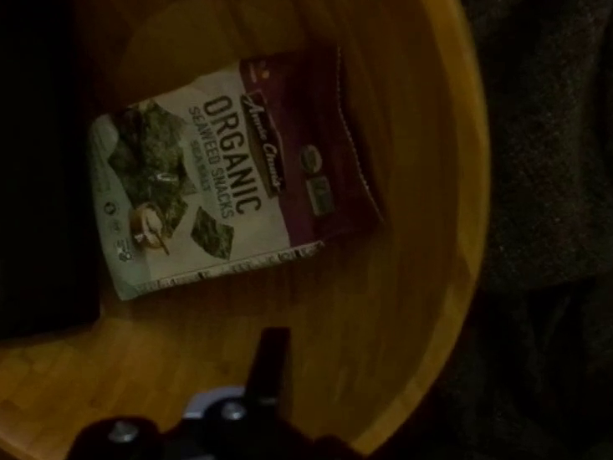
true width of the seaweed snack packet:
8.8 centimeters
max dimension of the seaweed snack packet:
12.6 centimeters
